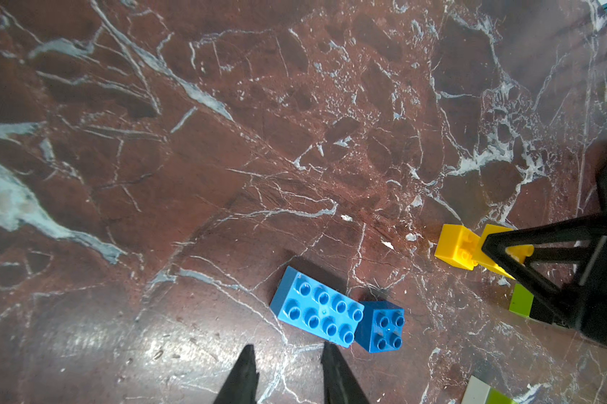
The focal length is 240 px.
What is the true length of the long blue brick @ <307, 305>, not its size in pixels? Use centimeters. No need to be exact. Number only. 7
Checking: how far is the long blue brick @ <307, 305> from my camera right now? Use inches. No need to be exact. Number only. 7
